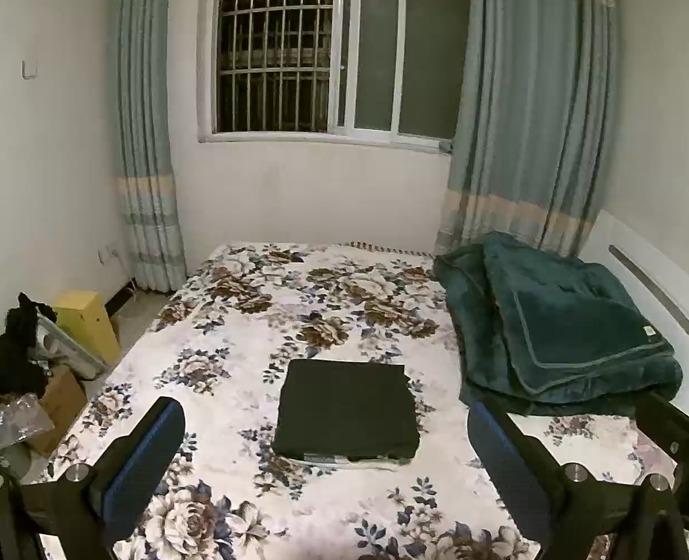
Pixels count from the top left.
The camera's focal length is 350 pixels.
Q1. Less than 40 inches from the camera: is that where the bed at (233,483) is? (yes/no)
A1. yes

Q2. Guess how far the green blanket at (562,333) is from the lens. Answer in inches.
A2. 34.7 inches

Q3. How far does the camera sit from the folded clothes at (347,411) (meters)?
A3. 0.807 meters

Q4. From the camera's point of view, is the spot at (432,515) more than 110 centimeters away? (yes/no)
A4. no

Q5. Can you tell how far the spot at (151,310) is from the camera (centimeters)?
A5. 206.5 centimeters

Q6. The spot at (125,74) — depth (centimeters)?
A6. 148.3 centimeters

